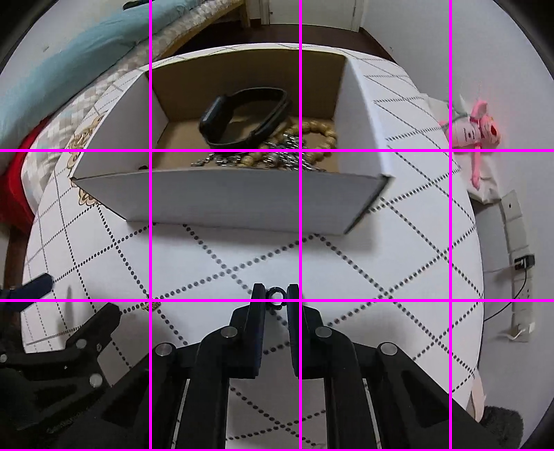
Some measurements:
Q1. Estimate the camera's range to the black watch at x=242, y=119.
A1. 17.8 centimetres

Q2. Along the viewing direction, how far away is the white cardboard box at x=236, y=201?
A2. 10.5 centimetres

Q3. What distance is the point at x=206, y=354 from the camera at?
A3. 6.1 centimetres

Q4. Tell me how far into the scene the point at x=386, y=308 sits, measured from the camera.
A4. 12.4 centimetres

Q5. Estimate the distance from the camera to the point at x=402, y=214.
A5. 14.5 centimetres

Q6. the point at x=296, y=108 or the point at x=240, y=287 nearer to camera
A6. the point at x=240, y=287

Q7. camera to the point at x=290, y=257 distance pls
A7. 13.8 centimetres

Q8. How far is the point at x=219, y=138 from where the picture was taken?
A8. 16.3 centimetres

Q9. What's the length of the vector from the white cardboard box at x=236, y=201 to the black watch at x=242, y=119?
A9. 11.7 centimetres

